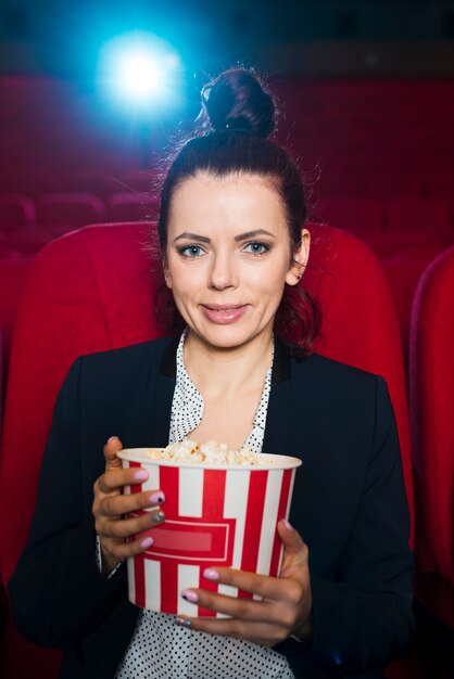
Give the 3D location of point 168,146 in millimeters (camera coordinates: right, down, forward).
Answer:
(-70, -233, 1005)

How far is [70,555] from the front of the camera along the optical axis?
75 cm

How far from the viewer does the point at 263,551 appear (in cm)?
61

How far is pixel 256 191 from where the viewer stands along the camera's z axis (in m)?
0.85

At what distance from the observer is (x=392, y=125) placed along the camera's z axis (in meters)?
7.44

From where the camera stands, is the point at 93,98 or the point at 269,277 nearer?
the point at 269,277

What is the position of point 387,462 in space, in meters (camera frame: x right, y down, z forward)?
(0.17, 0.13, 0.86)

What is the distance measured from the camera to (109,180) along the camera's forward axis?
5188mm

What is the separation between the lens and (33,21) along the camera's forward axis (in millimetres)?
8188

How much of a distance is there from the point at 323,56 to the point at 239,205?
7738mm

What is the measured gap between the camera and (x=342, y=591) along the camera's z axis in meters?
0.75

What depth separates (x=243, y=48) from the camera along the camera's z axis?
860cm

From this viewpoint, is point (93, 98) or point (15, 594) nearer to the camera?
point (15, 594)

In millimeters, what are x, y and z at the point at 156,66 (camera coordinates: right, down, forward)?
(-612, -2387, 7262)

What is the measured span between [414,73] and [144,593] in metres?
8.04

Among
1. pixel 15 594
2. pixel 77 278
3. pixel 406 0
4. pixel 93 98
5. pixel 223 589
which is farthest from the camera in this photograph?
pixel 406 0

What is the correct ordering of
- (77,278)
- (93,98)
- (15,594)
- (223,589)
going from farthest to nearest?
(93,98) → (77,278) → (15,594) → (223,589)

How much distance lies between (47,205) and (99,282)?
10.1 ft

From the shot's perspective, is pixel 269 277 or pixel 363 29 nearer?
pixel 269 277

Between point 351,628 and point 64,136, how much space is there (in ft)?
21.6

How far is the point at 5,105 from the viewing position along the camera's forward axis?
7027 millimetres

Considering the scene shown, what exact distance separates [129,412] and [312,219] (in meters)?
0.36

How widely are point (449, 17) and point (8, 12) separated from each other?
455cm
